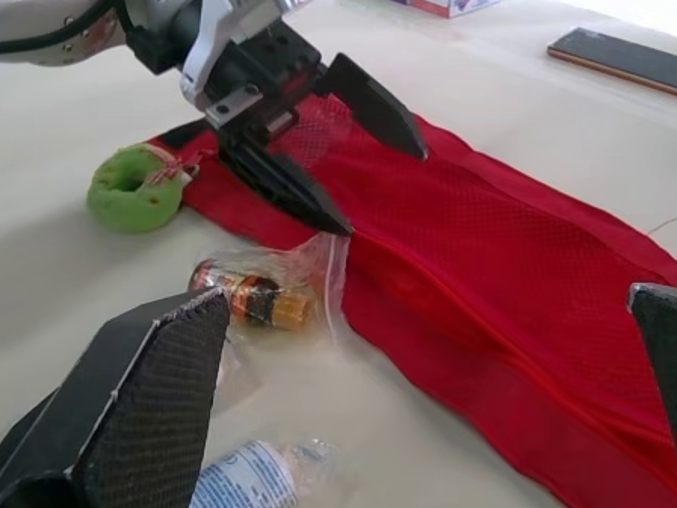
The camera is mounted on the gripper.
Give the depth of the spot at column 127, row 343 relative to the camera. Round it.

In camera coordinates, the spot at column 127, row 343 has a depth of 7 cm.

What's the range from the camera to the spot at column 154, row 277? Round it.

In this image, the depth of the spot at column 154, row 277 is roughly 34 cm.

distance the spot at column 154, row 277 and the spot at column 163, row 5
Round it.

Between the spot at column 154, row 277 and the spot at column 163, row 5, the distance is 14 cm.

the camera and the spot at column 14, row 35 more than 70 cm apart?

No.

